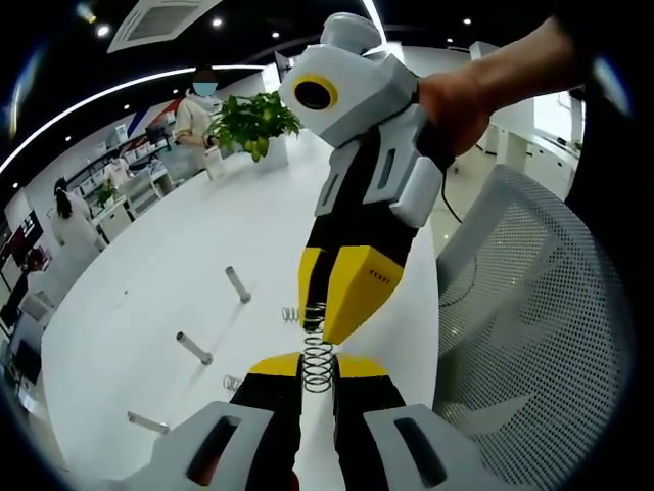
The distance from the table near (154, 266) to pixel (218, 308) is 278mm.
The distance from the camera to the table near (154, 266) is 400mm.
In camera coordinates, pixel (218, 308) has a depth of 281mm.
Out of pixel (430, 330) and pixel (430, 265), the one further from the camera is pixel (430, 265).
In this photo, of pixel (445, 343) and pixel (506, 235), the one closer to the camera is pixel (506, 235).
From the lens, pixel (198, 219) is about 543mm away.
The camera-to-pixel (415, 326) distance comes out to 216mm.
